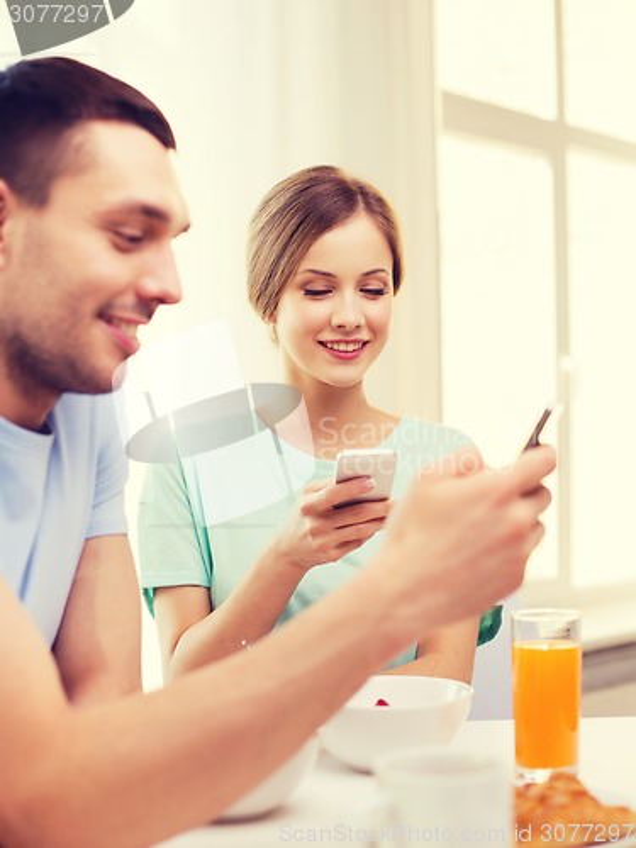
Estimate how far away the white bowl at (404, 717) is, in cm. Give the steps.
Edges: (320, 742), (471, 688)
Actual size ~ 12.0 cm
Apparent size = sqrt((471 - 320)**2 + (742 - 688)**2) = 160 px
Focal length ~ 1130 px
Distance = focal length * actual size / apparent size = 1130 * 12.0 / 160 = 84.8 cm
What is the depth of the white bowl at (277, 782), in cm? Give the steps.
Edges: (219, 821), (318, 736)
Actual size ~ 8.8 cm
Apparent size = sqrt((318 - 219)**2 + (821 - 736)**2) = 130 px
Distance = focal length * actual size / apparent size = 1130 * 8.8 / 130 = 76.5 cm
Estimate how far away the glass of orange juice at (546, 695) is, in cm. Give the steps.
Edges: (544, 608), (544, 779)
Actual size ~ 14.0 cm
Apparent size = 779 - 608 = 171 px
Distance = focal length * actual size / apparent size = 1130 * 14.0 / 171 = 92.5 cm
